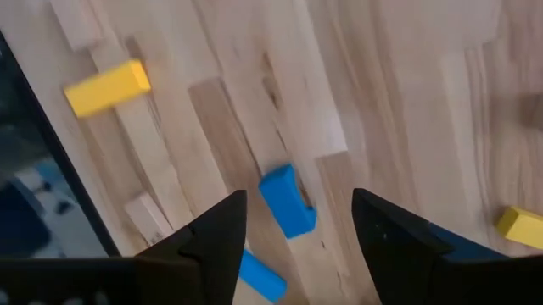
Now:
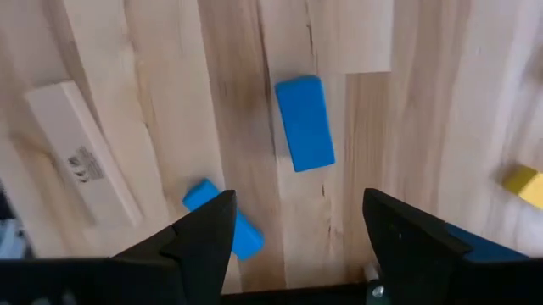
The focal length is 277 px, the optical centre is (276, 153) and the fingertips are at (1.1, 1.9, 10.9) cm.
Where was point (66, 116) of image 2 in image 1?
[146, 215]
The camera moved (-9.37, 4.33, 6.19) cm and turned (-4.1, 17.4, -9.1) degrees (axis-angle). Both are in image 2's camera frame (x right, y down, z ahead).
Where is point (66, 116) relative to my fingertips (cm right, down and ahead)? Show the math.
Match in image 1: (146, 215)
Lens distortion: small
Corrected for the turn = (146, 215) rotated by (4.1, -17.4, 9.1) degrees = (15, 173)
Parallax in y = 173 - 116 = 57 px
Pixels from centre = 173 - 153 = 20 px
Depth = (focal length * move down - pixels from centre * move ahead) / parallax = (277 * 4.33 - 20 * 6.19) / 57 = (1199.41 - 123.8) / 57 = 1075.61 / 57 = 18.9 cm
Right of the camera: about -14.6 cm
Down from the camera: about -2.6 cm
From the fingertips = (right, down, depth) - fingertips = (-14.6, -2.6, 18.9) - (1.1, 1.9, 10.9) = (-15.7, -4.5, 8.0) cm
Between the fingers? no
